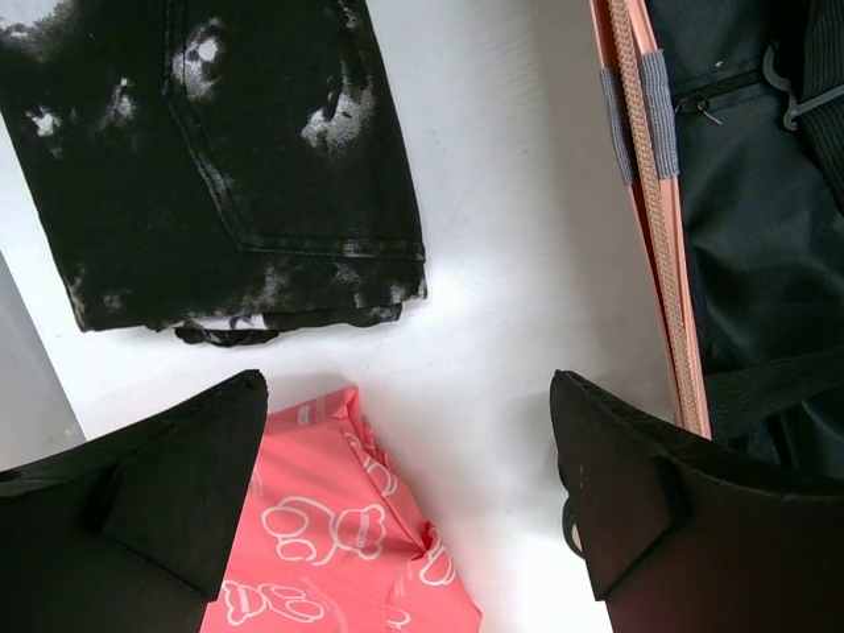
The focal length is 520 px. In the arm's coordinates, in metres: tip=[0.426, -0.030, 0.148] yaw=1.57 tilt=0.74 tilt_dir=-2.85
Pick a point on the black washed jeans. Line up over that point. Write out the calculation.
Black washed jeans: pixel (251, 145)
Going straight down, the gripper lands at: (476, 310)
Offset right in the picture ≈ -0.086 m
Offset up in the picture ≈ 0.078 m
Picture right, in the arm's axes = (cos(yaw), sin(yaw)) = (cos(1.57), sin(1.57)) = (0.001, 1.000)
Picture up, in the arm's axes = (-sin(yaw), cos(yaw)) = (-1.000, 0.001)
Move = offset right × picture right + offset up × picture up = -0.086 × (0.001, 1.000) + 0.078 × (-1.000, 0.001) = (-0.078, -0.086) m
Target = tip + move = (0.426, -0.030) + (-0.078, -0.086) = (0.348, -0.116) m
Distance to move = √((-0.078)² + (-0.086)²) = 0.116 m
Lined up already (within 0.02 m)? 0.116 ≥ 0.02, so no
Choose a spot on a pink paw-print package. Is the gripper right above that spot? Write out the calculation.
Pink paw-print package: pixel (330, 528)
Going straight down, the gripper lands at: (476, 310)
Offset right in the picture ≈ -0.067 m
Offset up in the picture ≈ -0.109 m
Picture right, in the arm's axes = (cos(yaw), sin(yaw)) = (cos(1.57), sin(1.57)) = (0.001, 1.000)
Picture up, in the arm's axes = (-sin(yaw), cos(yaw)) = (-1.000, 0.001)
Move = offset right × picture right + offset up × picture up = -0.067 × (0.001, 1.000) + (-0.109) × (-1.000, 0.001) = (0.109, -0.067) m
Target = tip + move = (0.426, -0.030) + (0.109, -0.067) = (0.535, -0.097) m
Distance to move = √(0.109² + (-0.067)²) = 0.128 m
Lined up (within 0.02 m)? 0.128 ≥ 0.02, so no
